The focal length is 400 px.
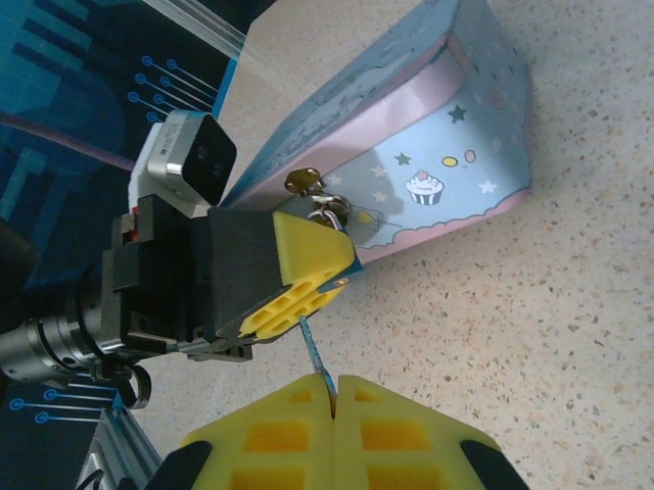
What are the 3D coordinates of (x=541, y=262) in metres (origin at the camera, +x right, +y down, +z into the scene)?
(0.110, 0.007, 0.205)

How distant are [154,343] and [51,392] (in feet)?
2.059

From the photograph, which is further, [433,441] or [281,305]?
[281,305]

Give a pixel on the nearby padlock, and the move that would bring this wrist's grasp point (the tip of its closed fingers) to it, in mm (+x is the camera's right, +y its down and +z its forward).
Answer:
(329, 212), offset (-1, -53, 107)

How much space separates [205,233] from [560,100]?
20.8 centimetres

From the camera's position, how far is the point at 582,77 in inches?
8.63

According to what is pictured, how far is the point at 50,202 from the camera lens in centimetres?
63.8

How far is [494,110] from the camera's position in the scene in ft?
0.550

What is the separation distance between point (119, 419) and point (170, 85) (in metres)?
0.594

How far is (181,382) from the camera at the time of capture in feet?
1.591

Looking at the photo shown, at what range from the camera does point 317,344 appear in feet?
1.041

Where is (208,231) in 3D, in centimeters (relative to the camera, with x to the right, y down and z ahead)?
(-5.5, -0.8, 18.4)

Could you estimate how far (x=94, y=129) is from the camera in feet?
2.208

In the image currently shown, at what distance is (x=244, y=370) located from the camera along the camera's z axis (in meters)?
0.385

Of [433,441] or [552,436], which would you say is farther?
[552,436]

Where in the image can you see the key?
(316, 352)

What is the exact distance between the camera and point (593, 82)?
214 millimetres

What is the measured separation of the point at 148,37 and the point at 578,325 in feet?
2.672

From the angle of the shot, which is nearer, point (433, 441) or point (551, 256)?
point (433, 441)
